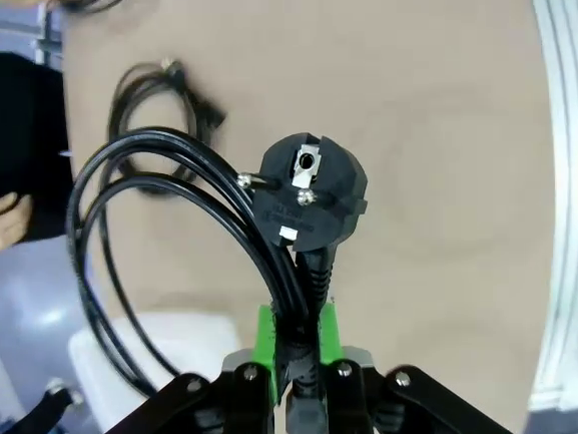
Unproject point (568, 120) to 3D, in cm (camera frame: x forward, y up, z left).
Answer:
(40.0, 14.3, -40.0)

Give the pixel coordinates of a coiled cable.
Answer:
[280,277]

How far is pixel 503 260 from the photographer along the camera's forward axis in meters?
0.34

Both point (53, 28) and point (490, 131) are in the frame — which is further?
point (53, 28)

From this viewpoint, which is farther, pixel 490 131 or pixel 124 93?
pixel 124 93

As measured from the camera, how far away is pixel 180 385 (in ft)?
0.31

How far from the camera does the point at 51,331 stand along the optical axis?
185.5cm

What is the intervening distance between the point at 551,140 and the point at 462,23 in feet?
0.49

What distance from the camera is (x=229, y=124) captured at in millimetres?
382

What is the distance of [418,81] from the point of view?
0.32m

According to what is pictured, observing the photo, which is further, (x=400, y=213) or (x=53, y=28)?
(x=53, y=28)

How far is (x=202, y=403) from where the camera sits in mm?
92

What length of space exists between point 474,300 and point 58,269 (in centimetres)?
200.2

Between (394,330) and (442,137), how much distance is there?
214mm

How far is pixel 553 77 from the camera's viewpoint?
1.291 ft

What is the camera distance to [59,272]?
1.70m

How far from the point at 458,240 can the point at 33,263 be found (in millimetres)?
2227

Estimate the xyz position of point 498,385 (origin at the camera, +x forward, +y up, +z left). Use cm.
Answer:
(36.2, -20.6, -25.7)
